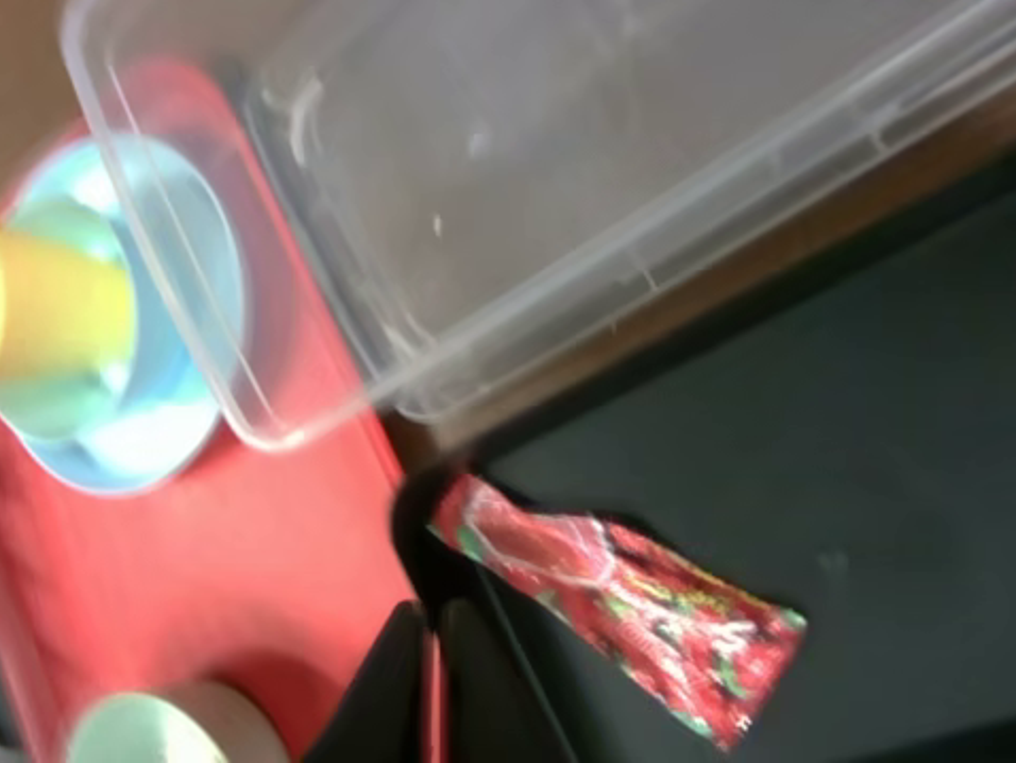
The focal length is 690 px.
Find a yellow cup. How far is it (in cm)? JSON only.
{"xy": [11, 309], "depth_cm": 28.0}
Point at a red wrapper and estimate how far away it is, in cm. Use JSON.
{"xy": [702, 642], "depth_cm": 25.4}
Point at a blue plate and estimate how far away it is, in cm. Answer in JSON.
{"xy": [145, 443], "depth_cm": 36.1}
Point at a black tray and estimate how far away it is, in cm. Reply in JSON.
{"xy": [857, 441], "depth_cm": 23.3}
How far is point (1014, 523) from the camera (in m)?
0.22
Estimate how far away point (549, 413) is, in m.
0.27
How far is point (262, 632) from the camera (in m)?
0.34
